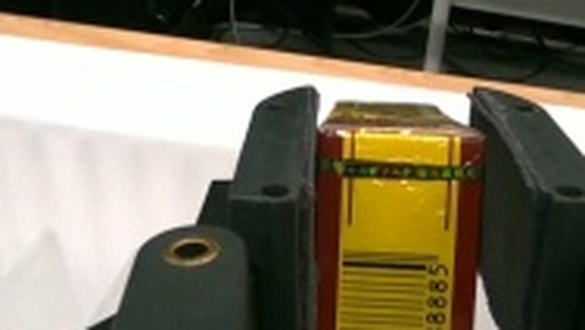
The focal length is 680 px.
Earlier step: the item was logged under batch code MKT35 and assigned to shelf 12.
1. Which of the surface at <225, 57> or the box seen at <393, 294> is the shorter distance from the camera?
The box seen at <393, 294>.
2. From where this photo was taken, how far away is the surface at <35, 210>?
7.5 inches.
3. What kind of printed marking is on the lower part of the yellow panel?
It has a barcode made of dark lines, with digits printed beside it.
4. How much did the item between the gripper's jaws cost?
Can't tell from the photo.
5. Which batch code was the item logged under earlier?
The item was logged under batch code MKT35.
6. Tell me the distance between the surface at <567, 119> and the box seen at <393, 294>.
12.3 inches.
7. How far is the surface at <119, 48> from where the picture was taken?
18.1 inches.
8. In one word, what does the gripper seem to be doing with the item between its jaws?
Grasping
